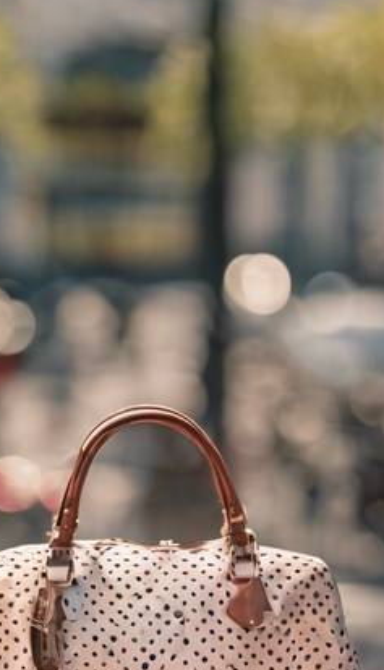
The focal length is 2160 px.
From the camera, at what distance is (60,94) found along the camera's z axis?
31.0 metres

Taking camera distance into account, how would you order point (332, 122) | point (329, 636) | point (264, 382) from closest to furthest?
1. point (329, 636)
2. point (264, 382)
3. point (332, 122)

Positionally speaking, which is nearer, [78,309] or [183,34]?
[183,34]

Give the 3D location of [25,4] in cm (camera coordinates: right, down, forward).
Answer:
(-98, -194, 1272)

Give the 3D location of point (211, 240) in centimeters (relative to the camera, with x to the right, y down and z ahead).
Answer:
(7, -34, 779)

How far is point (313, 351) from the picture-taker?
14209 mm

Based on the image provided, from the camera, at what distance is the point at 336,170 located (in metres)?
38.5

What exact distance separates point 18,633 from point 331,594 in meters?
0.35

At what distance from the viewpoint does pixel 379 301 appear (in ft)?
61.6

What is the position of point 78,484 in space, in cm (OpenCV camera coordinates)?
(-12, 16, 236)

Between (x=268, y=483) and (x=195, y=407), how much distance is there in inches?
45.2

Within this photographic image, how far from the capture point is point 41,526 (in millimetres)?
7275

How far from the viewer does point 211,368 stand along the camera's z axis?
792 centimetres

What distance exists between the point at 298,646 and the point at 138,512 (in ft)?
21.9

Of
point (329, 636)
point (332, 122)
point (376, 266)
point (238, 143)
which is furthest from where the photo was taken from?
point (376, 266)

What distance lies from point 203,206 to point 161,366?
43.1 ft

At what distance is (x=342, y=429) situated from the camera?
10.4 metres

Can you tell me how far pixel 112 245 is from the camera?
3970cm

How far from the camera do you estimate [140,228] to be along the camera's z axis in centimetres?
3973

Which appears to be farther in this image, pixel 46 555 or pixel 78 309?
pixel 78 309

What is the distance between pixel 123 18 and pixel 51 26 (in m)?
0.57

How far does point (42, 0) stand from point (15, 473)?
5348mm

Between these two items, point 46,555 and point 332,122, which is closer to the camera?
point 46,555
